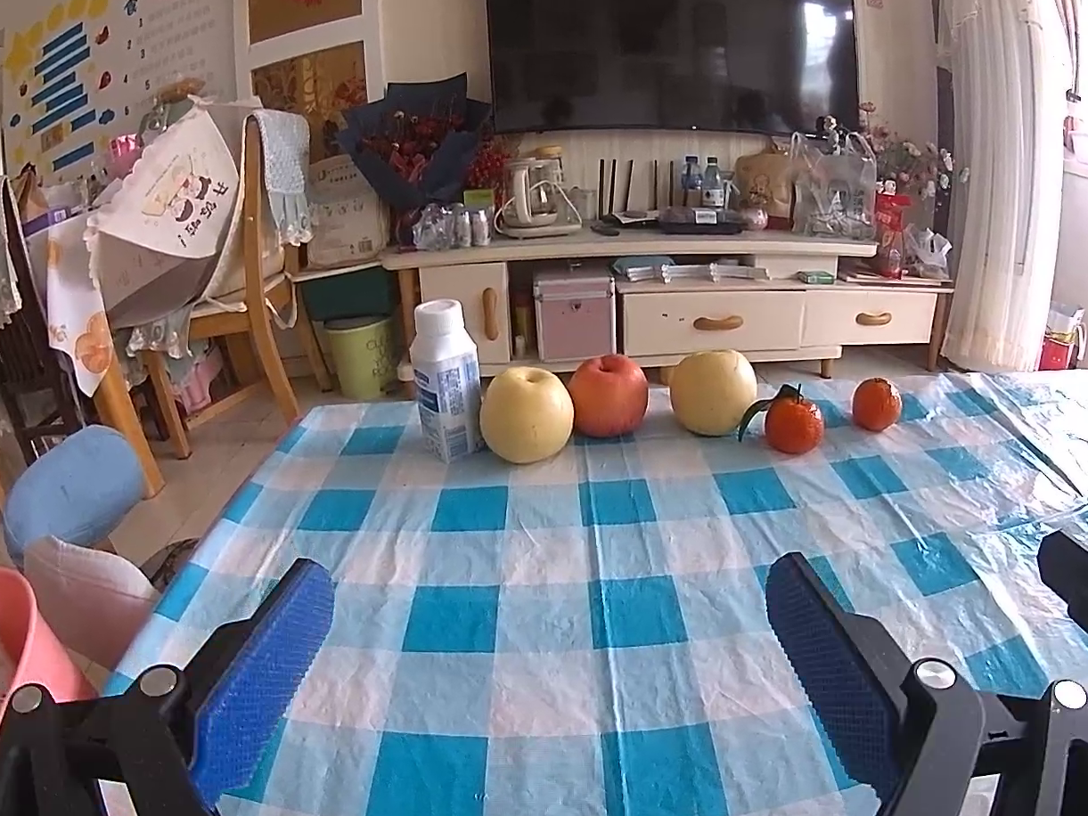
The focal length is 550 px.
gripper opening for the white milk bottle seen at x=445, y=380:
5.6 cm
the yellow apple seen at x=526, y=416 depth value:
44.5 cm
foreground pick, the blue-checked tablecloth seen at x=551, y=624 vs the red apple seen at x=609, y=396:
The blue-checked tablecloth
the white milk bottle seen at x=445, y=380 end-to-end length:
13.9 cm
